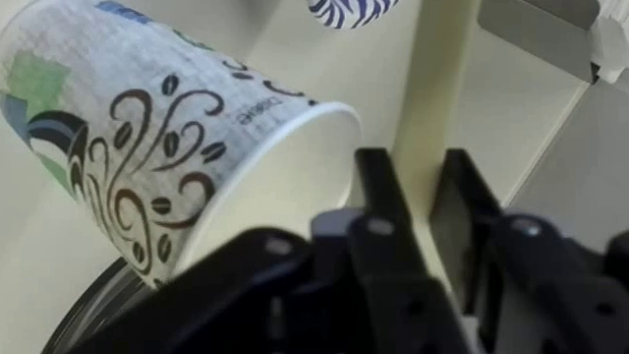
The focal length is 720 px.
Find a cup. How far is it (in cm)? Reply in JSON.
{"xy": [198, 153], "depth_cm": 20.0}
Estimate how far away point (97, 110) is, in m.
0.220
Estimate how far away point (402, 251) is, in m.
0.120
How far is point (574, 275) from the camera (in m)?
0.106
